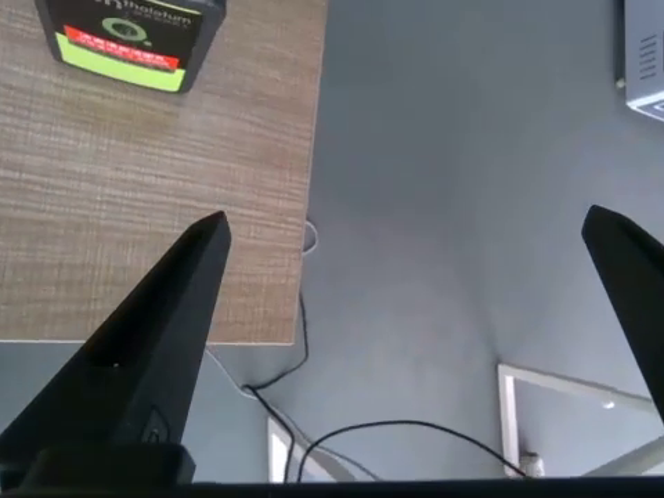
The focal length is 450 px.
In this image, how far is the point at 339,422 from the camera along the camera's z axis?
1.186 m

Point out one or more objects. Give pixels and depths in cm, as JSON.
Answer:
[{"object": "black bottle", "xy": [129, 35], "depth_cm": 19.4}]

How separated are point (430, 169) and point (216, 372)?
0.794 m

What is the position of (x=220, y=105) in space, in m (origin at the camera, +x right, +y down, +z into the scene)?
(-0.064, -0.084, 0.269)

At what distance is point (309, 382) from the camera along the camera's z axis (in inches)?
44.97

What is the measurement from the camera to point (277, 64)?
285 millimetres

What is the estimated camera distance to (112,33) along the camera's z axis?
19.6 cm

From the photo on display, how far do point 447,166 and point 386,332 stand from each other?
521mm

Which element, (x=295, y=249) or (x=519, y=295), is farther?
(x=519, y=295)

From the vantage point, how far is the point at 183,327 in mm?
97

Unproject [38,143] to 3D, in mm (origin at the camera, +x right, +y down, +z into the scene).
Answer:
(-142, -52, 230)

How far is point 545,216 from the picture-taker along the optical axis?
1531 millimetres

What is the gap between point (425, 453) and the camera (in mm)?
1311

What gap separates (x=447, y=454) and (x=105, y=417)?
1.465 metres

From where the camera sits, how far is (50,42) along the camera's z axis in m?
0.214

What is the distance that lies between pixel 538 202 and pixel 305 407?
1032 mm

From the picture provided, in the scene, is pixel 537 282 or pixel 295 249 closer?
pixel 295 249

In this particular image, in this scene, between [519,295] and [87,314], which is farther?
[519,295]
